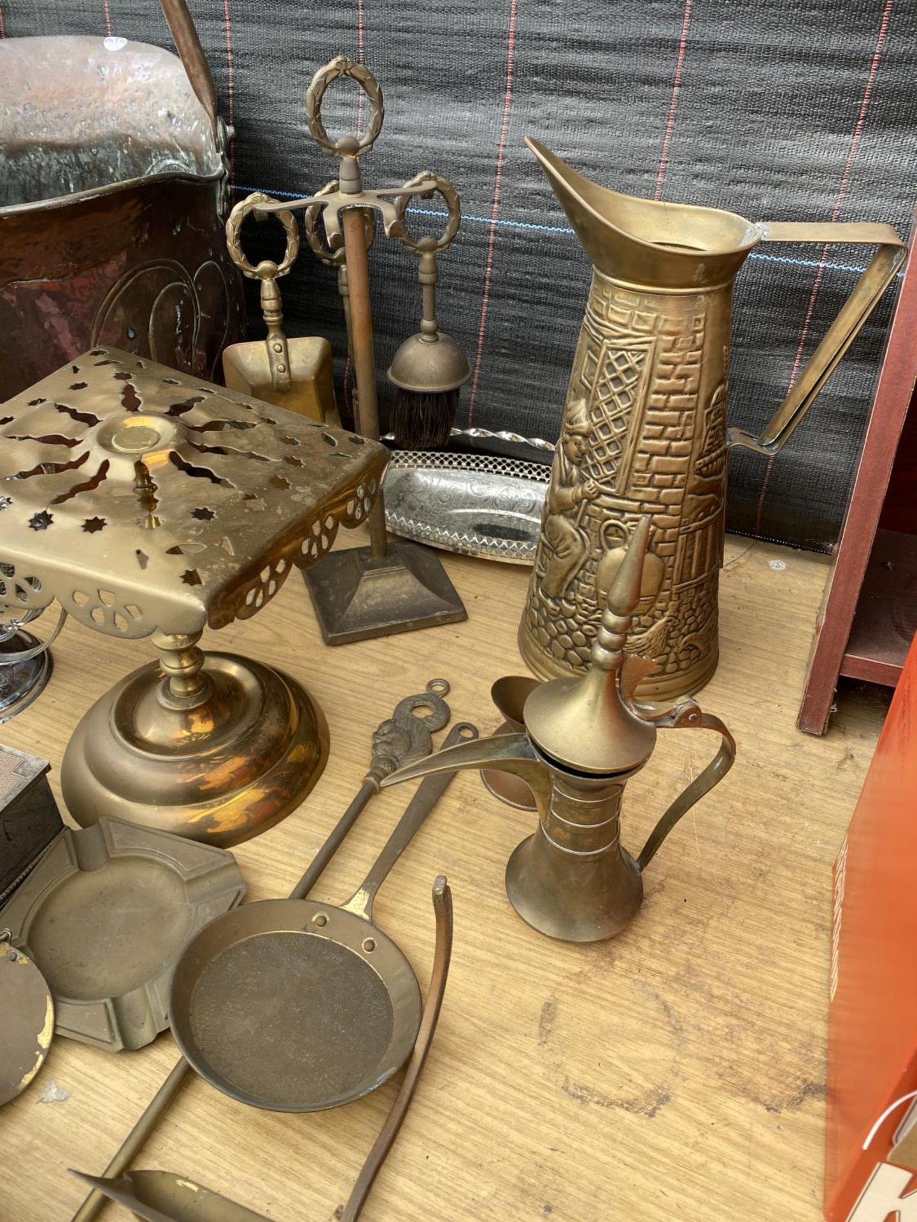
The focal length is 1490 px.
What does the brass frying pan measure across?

Around 5.2 in, I'd say.

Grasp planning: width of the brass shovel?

3.0 in, roughly.

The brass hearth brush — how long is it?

I'd guess 7.9 in.

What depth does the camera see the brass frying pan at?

Estimated at 33.6 in.

